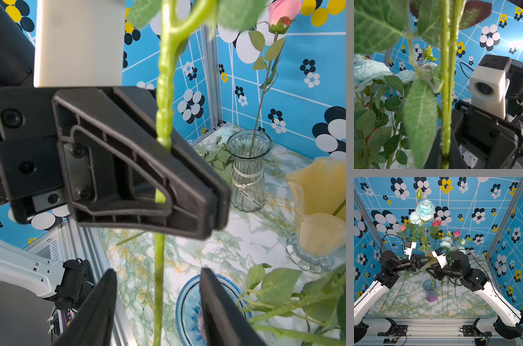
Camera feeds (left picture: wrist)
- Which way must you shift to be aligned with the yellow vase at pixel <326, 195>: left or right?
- right
